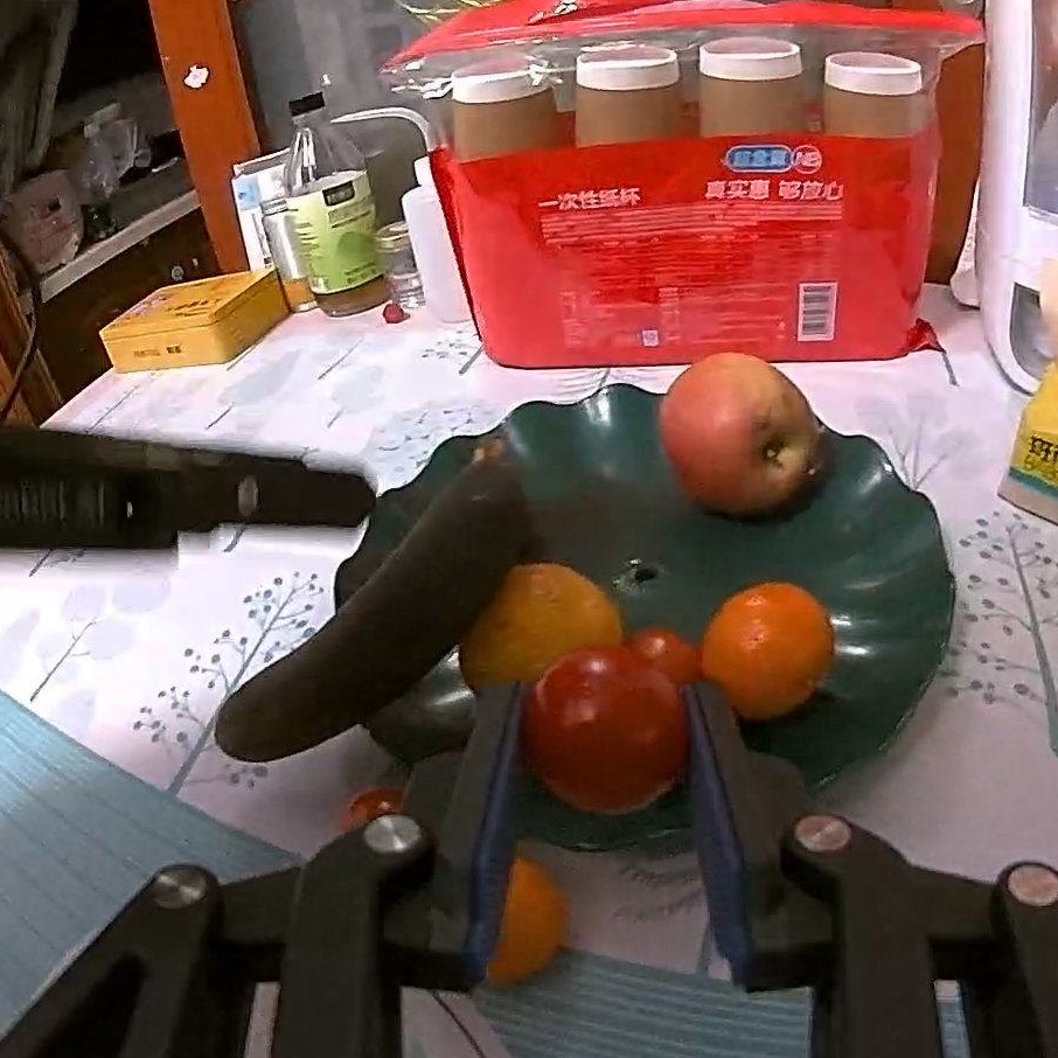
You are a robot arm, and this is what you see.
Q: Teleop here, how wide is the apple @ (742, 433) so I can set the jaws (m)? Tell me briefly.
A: The breadth of the apple @ (742, 433) is about 0.065 m.
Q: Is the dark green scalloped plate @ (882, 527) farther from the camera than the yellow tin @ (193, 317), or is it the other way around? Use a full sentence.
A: Between the dark green scalloped plate @ (882, 527) and the yellow tin @ (193, 317), the greater distance from the camera belongs to the yellow tin.
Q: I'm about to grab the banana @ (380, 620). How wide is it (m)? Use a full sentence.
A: To grasp the banana @ (380, 620), the gripper must open about 0.034 m.
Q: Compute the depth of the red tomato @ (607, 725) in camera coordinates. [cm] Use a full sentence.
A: The z-distance from the camera to the red tomato @ (607, 725) is 11.0 cm.
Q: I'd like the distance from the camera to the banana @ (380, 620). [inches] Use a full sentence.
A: Seen from the camera, the banana @ (380, 620) lies at a depth of 8.2 in.
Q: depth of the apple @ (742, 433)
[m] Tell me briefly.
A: The apple @ (742, 433) is at a depth of 0.280 m.
